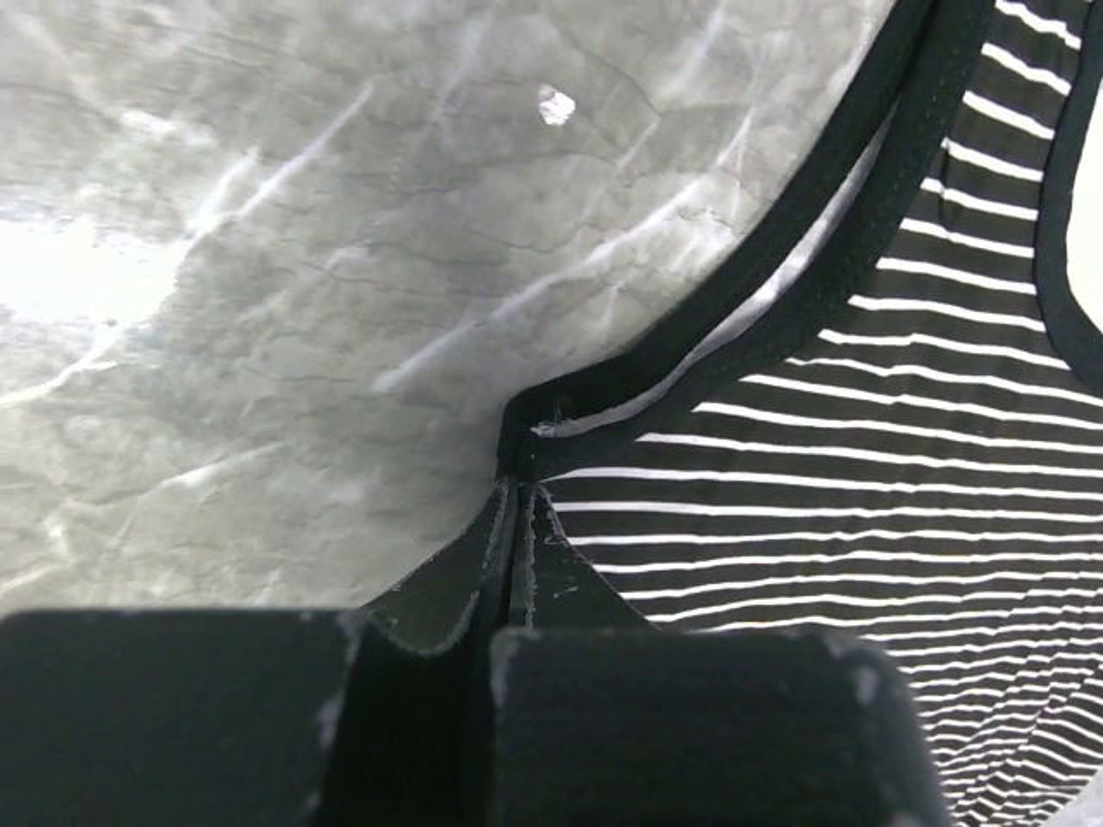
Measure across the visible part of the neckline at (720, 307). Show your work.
Real size ≈ 13.2 cm
Opposite edges: (564, 469), (983, 38)
Apparent size = √((983 − 564)² + (469 − 38)²) = 601 px
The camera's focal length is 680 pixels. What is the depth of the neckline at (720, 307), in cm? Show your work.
Distance from the camera = focal length × real size ÷ apparent size = 680 × 13.2 ÷ 601 = 14.9 cm
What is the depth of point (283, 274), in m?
0.125
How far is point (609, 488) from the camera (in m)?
0.174
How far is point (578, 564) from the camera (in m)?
0.097
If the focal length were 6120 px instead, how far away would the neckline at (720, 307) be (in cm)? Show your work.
Distance from the camera = focal length × real size ÷ apparent size = 6120 × 13.2 ÷ 601 = 134.4 cm
